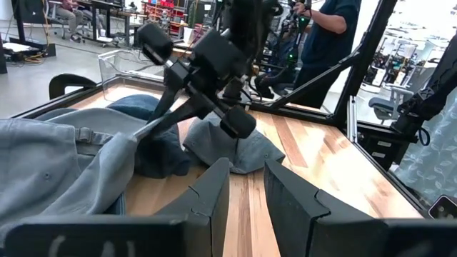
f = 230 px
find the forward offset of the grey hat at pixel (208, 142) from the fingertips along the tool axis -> 10.7 inches.
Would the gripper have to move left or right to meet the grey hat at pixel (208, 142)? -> Left.
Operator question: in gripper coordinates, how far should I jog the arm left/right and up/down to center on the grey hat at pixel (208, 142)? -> Left: 1.9 inches / down: 3.9 inches.
